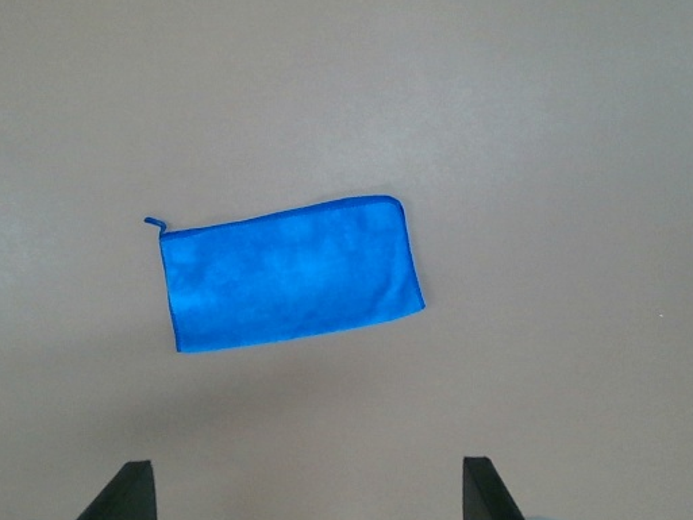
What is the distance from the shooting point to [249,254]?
2.020 feet

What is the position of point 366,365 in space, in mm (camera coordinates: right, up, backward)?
(24, -128, -630)

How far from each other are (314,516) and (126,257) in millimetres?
395

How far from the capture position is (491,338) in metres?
0.630

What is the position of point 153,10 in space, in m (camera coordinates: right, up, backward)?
(-0.217, 0.281, -0.592)

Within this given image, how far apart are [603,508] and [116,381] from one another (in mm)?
629

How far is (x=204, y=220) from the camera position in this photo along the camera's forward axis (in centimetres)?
61.3

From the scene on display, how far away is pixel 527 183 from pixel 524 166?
1.9 centimetres

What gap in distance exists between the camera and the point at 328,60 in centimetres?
60.0

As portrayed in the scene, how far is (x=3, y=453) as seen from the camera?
2.072ft

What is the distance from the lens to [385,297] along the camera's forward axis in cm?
62.1

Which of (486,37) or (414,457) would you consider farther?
(414,457)

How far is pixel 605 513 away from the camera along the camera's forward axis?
0.651 metres

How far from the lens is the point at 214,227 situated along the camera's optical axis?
0.613 meters

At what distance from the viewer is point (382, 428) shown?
2.091 ft

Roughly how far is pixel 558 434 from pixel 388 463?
0.705ft

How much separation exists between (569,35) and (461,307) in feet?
1.097

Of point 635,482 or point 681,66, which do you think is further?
point 635,482

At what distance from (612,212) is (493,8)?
27.3cm

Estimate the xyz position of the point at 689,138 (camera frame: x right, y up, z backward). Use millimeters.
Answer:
(401, 142, -613)

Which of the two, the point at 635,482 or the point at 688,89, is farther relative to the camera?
the point at 635,482
